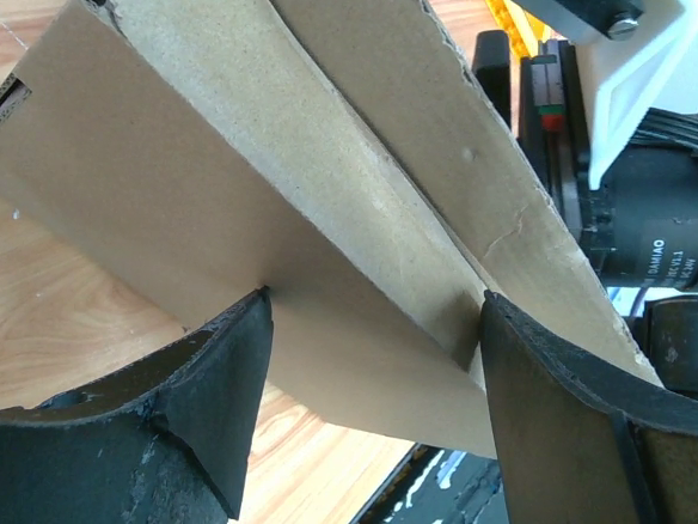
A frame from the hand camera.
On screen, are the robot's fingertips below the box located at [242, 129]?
yes

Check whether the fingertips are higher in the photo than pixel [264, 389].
yes

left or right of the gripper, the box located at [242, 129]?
left

